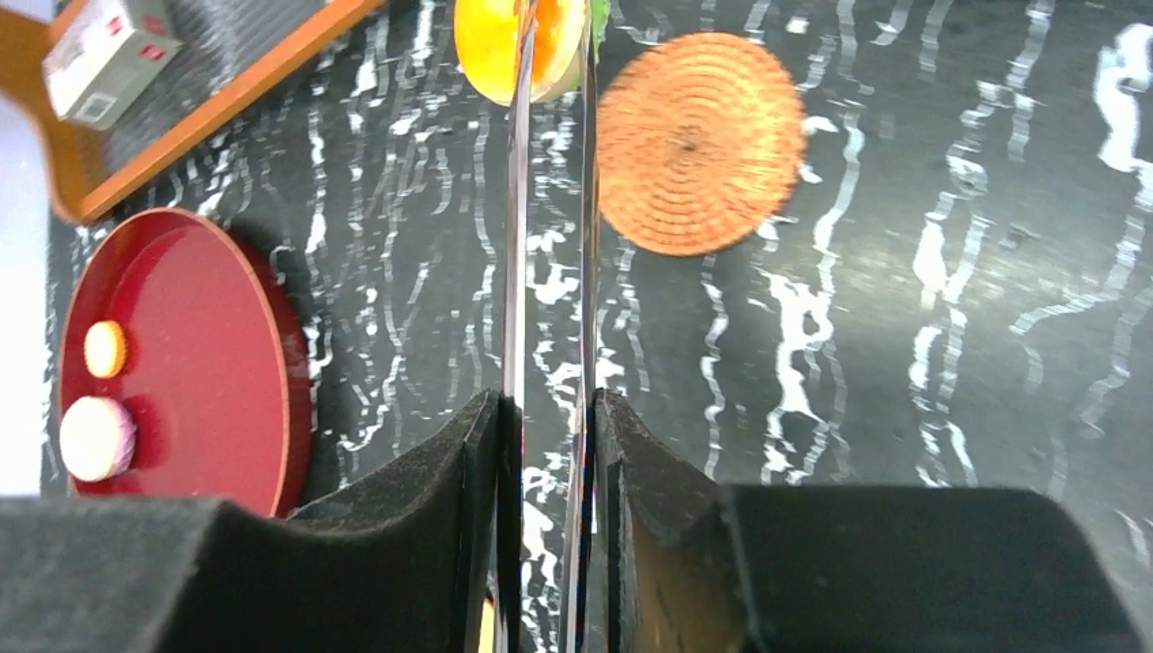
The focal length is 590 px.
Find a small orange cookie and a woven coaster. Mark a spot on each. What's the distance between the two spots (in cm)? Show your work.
Small orange cookie: at (106, 348), depth ≈ 49.9 cm
Woven coaster: at (702, 144), depth ≈ 28.2 cm
Difference in the image plane ≈ 47.5 cm
Depth difference = 49.9 − 28.2 = 21.7 cm
Total distance = √(difference in the image plane² + depth difference²) = √(47.5² + 21.7²) = 52.2 cm
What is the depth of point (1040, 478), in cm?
22.8
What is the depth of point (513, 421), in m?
0.137
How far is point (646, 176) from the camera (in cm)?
29.5
